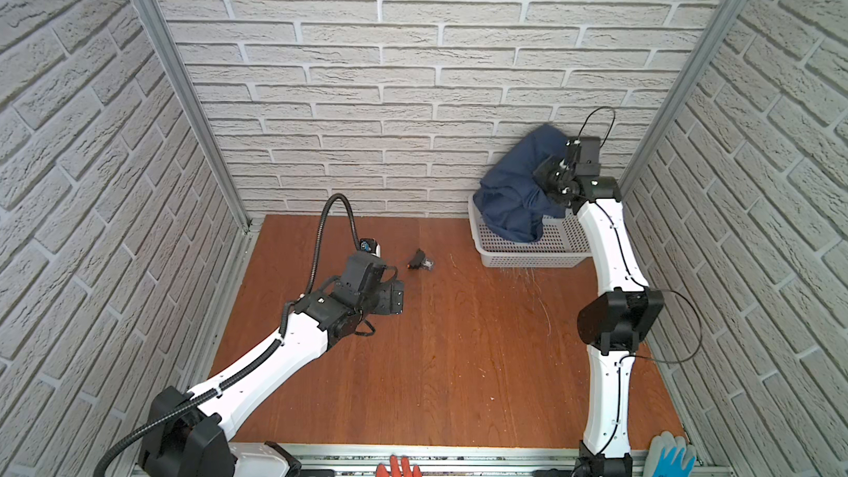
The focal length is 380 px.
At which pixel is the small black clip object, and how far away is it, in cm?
(419, 261), 112.3 cm
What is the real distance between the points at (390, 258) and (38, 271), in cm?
77.2
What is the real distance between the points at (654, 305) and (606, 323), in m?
0.076
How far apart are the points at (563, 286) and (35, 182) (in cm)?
115.1
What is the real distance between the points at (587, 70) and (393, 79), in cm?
47.0
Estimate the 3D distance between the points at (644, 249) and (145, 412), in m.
1.313
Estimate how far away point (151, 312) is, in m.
0.816
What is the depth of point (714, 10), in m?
0.809
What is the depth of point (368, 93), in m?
0.955
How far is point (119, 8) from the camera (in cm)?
73.0
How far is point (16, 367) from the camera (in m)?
0.530
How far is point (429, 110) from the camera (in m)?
0.990
